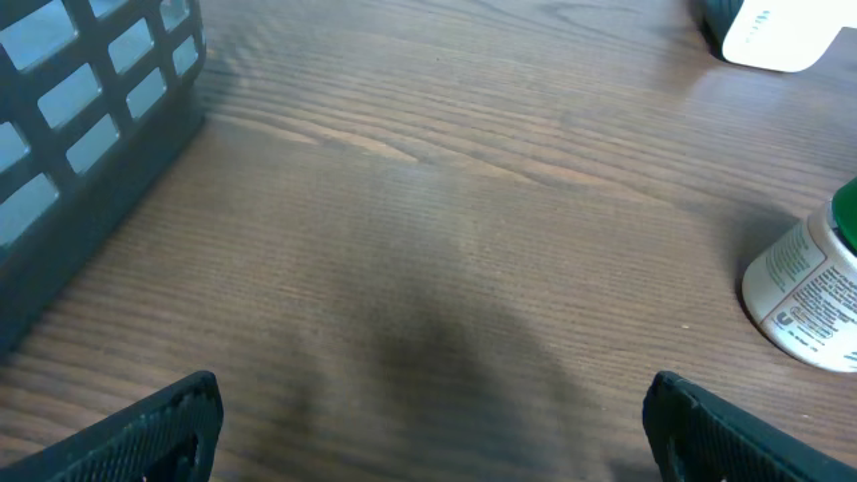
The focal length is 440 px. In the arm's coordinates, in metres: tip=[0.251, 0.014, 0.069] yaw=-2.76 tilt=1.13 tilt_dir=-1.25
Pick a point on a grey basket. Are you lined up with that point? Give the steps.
Grey basket: pixel (102, 58)
Going straight down, the gripper lands at: (400, 469)
Error right in the image ≈ -0.121 m
Error up in the image ≈ 0.117 m
Image right, in the arm's axes = (cos(yaw), sin(yaw)) = (cos(-2.76), sin(-2.76)) = (-0.928, -0.372)
Image up, in the arm's axes = (-sin(yaw), cos(yaw)) = (0.372, -0.928)
Move = error right * image right + error up * image up = -0.121 * (-0.928, -0.372) + 0.117 * (0.372, -0.928) = (0.156, -0.064) m
New position = tip + move = (0.251, 0.014) + (0.156, -0.064) = (0.407, -0.050) m
Distance to move = sqrt(0.156^2 + (-0.064)^2) = 0.169 m
Lined up (within 0.02 m)? 0.169 >= 0.02, so no
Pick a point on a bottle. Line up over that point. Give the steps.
Bottle: pixel (798, 283)
Going straight down, the gripper lands at: (400, 469)
Error right in the image ≈ 0.171 m
Error up in the image ≈ 0.071 m
Image right, in the arm's axes = (cos(yaw), sin(yaw)) = (cos(-2.76), sin(-2.76)) = (-0.928, -0.372)
Image up, in the arm's axes = (-sin(yaw), cos(yaw)) = (0.372, -0.928)
Move = error right * image right + error up * image up = 0.171 * (-0.928, -0.372) + 0.071 * (0.372, -0.928) = (-0.132, -0.130) m
New position = tip + move = (0.251, 0.014) + (-0.132, -0.130) = (0.119, -0.116) m
Distance to move = sqrt((-0.132)^2 + (-0.130)^2) = 0.185 m
Lined up before the move (within 0.02 m)? 0.185 >= 0.02, so no
